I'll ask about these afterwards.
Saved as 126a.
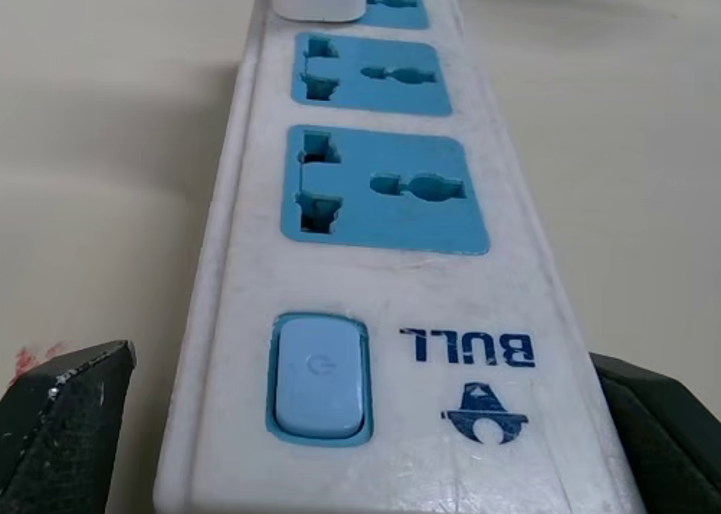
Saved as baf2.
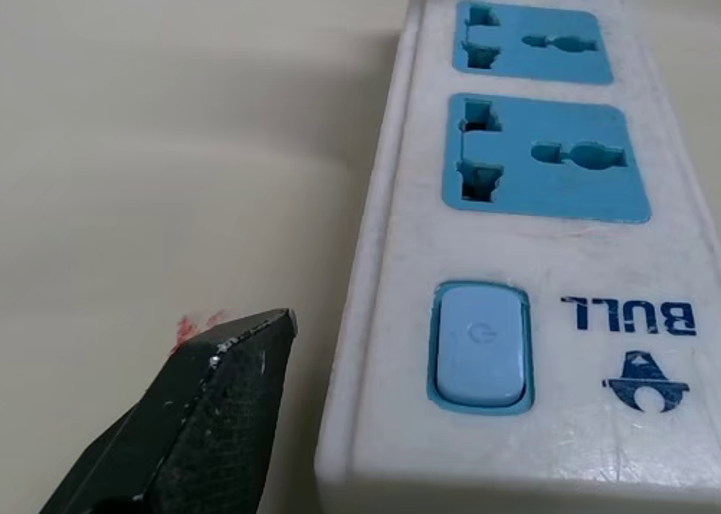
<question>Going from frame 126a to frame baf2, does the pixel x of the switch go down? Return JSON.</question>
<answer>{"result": "no"}</answer>
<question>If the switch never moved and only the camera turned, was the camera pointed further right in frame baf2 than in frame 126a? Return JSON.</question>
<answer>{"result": "no"}</answer>
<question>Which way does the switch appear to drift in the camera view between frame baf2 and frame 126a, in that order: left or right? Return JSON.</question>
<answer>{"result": "left"}</answer>
